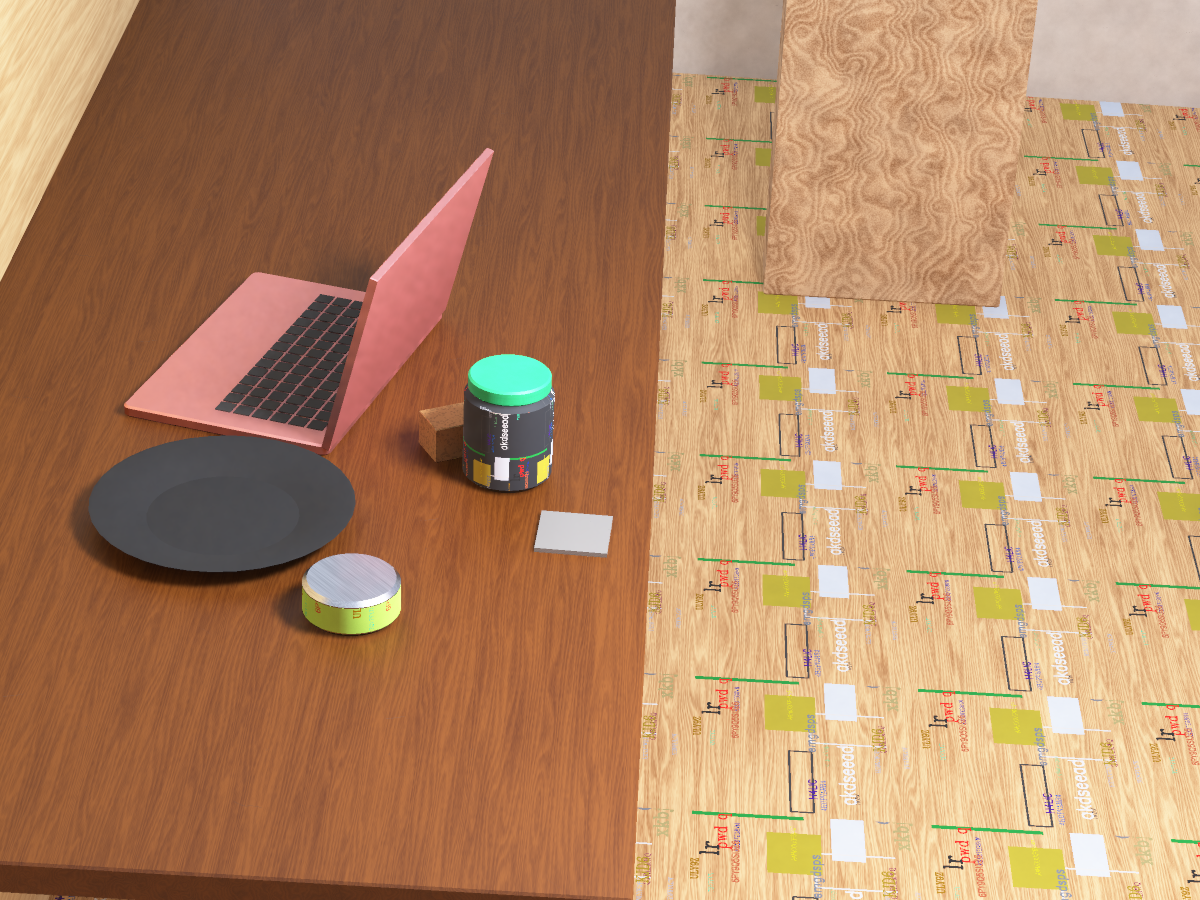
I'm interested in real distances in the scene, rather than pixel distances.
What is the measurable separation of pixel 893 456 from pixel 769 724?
0.764 metres

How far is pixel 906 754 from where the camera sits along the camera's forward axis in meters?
3.777

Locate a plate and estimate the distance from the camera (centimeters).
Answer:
[221,503], 262.5 centimeters

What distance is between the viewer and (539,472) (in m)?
2.668

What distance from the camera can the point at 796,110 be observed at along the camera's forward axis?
4752 mm

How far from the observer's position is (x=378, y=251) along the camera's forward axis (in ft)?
10.168

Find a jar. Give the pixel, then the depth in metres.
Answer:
(508, 423), 2.627 metres

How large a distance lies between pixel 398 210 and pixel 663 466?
128.6cm

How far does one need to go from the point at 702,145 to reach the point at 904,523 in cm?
138.4

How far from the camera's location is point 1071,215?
525.8 cm

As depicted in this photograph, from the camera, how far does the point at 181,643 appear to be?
7.981 feet

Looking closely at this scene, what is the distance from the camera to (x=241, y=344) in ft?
9.437

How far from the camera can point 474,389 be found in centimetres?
263.2

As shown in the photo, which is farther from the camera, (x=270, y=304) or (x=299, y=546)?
(x=270, y=304)

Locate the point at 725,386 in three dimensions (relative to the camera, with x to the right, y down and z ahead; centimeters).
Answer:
(20.2, -10.2, 463.3)

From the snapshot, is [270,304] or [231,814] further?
[270,304]

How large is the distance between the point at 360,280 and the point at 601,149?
0.444 meters

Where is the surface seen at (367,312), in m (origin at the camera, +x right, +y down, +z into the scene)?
(-0.212, -0.125, 2.623)

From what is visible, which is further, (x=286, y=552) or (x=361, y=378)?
(x=361, y=378)
